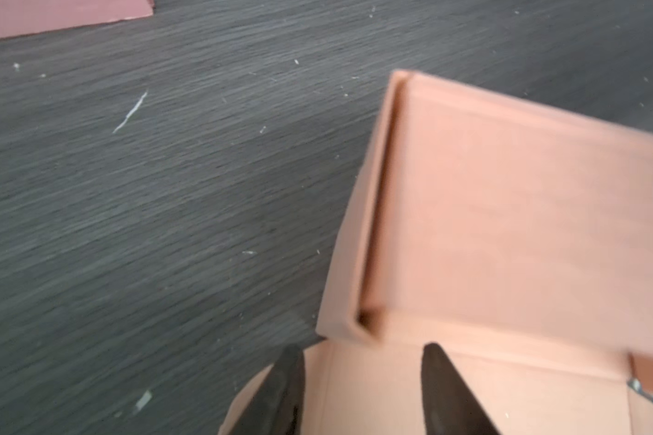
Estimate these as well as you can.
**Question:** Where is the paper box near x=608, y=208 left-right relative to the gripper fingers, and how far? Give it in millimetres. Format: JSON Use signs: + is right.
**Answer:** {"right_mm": 44}

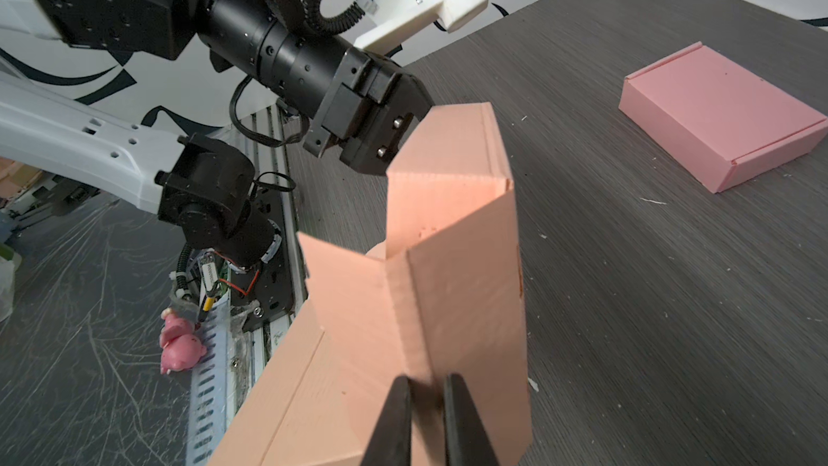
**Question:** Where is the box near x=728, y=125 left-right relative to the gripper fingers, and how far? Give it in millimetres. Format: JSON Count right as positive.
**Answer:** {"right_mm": 300}

